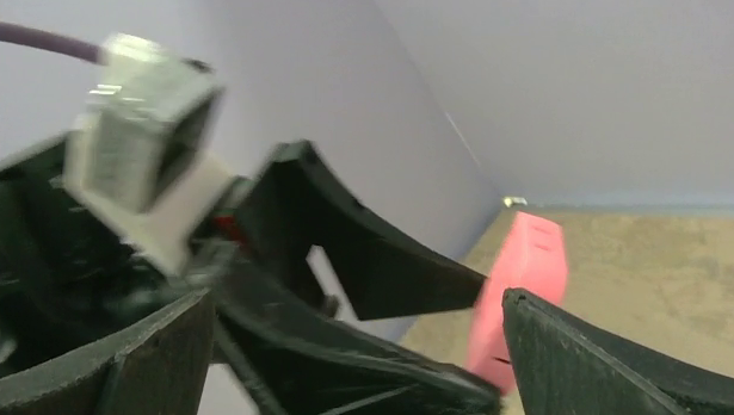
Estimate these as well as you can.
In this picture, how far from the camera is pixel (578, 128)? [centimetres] 75.2 centimetres
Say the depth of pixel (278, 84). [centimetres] 77.7 centimetres
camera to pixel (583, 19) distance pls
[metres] 0.627 metres
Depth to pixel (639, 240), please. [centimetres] 69.7 centimetres
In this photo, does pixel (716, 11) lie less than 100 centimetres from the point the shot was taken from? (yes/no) yes
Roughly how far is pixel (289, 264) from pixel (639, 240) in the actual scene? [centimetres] 61.6 centimetres
